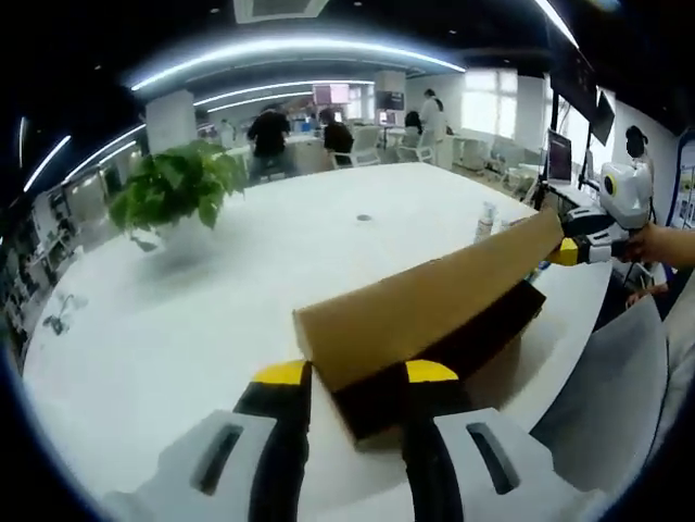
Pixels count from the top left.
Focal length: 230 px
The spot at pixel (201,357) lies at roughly 11 inches from the camera.
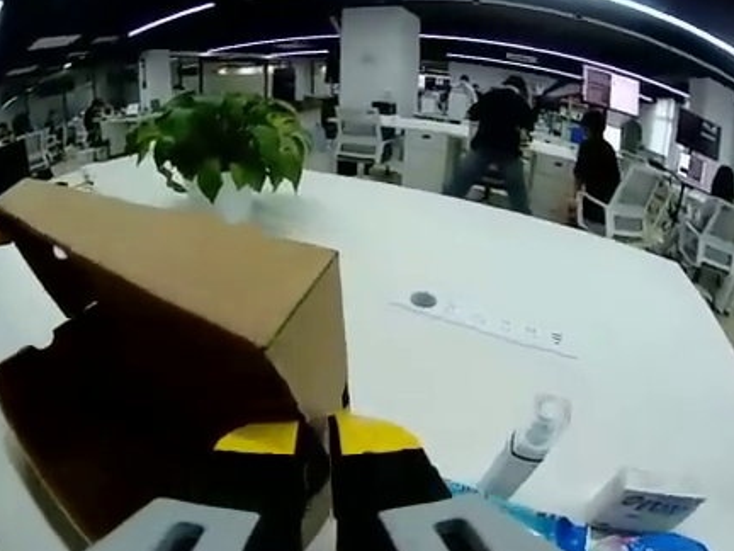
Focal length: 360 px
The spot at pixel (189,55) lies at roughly 194 inches from the camera.
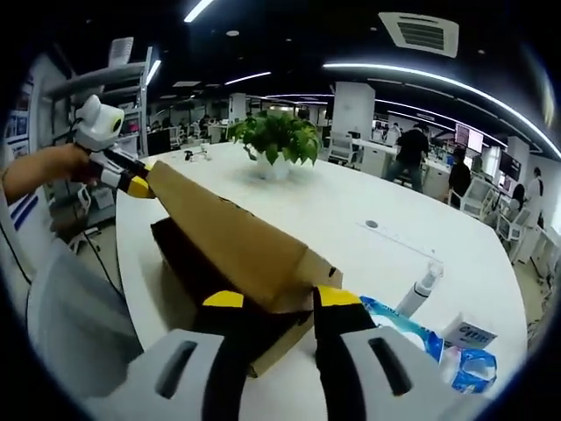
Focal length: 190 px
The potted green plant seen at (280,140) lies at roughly 26 inches from the camera.
